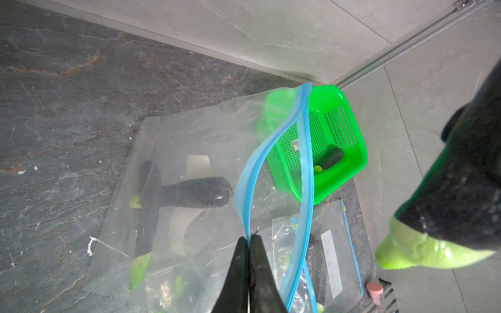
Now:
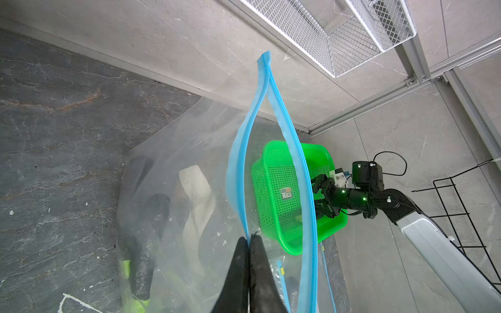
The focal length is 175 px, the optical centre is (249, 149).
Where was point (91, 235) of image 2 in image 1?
[108, 189]
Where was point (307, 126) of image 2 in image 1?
[327, 83]
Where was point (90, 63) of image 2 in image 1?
[86, 25]
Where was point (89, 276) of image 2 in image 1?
[110, 223]
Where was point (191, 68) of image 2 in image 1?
[190, 22]
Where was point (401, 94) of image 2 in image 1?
[448, 23]
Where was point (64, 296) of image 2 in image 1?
[91, 239]
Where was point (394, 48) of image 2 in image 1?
out of view
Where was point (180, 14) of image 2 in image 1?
out of view
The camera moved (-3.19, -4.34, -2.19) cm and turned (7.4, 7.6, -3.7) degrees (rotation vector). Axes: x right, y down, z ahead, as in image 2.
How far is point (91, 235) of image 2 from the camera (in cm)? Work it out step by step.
Match in image 1: (108, 189)
Lens distortion: small, but non-square pixels can throw off triangulation
Depth ≈ 27.0 cm
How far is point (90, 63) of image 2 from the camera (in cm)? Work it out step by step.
Match in image 1: (86, 25)
Lens distortion: small, but non-square pixels can throw off triangulation
Depth ≈ 34.1 cm
